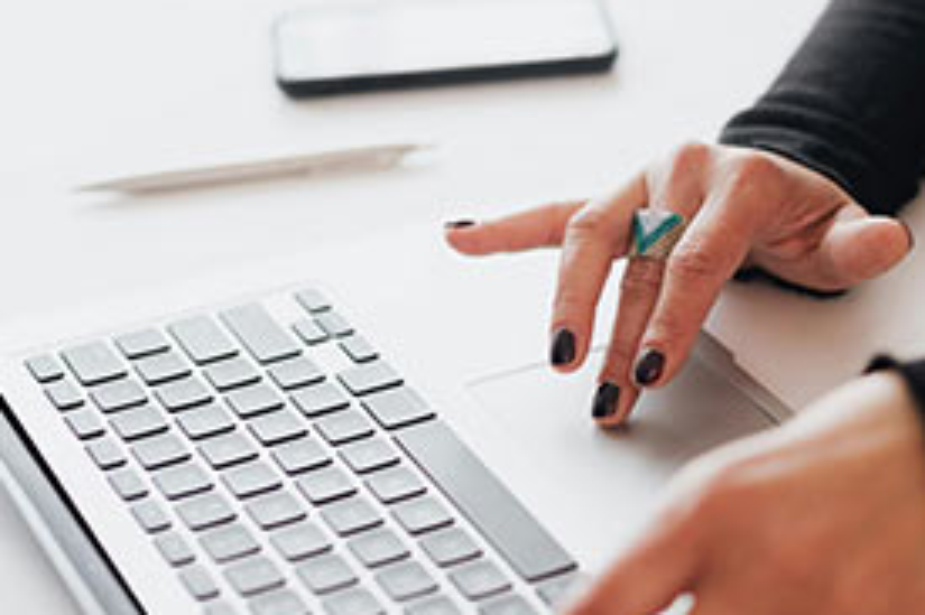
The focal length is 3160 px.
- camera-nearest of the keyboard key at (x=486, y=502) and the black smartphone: the keyboard key
